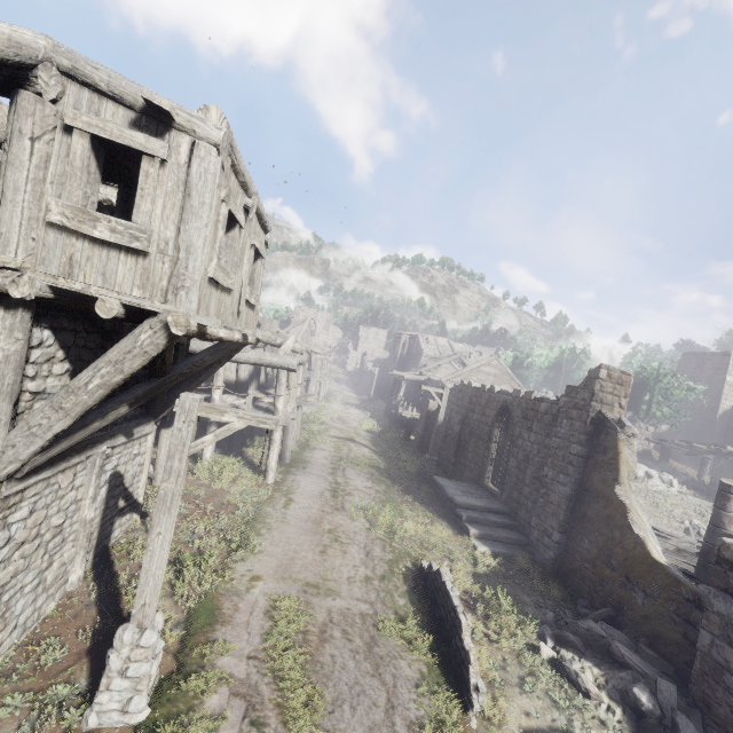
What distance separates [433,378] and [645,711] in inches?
1100

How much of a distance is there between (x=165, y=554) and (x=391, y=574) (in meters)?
6.21

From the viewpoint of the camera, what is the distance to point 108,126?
16.2ft

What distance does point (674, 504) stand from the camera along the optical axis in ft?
67.6

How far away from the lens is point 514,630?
8.69 metres

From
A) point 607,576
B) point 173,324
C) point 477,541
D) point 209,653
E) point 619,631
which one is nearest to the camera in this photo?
point 173,324

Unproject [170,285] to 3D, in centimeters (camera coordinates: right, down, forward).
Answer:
(-277, -114, 516)

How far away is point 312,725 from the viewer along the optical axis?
5672 mm

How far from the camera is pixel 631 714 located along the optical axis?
7156mm

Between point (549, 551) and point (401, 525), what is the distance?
4.84m

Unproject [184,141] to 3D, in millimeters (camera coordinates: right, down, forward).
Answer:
(-2554, -3166, 5156)

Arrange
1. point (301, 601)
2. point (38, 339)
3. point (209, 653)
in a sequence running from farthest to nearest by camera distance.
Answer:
1. point (301, 601)
2. point (209, 653)
3. point (38, 339)

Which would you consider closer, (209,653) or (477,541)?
(209,653)

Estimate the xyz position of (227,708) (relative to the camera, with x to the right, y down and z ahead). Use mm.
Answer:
(-2084, 5120, 5488)

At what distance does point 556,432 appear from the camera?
504 inches

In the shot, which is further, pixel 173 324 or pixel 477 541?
pixel 477 541

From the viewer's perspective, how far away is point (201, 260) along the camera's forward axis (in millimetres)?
5266

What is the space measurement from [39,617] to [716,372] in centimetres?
4435

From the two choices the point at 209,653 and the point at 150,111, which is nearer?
the point at 150,111

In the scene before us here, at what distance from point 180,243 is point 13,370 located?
9.23 ft

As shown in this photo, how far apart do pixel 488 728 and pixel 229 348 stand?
30.0 feet

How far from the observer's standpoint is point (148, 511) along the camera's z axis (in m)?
10.5

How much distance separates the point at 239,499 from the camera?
40.0 feet
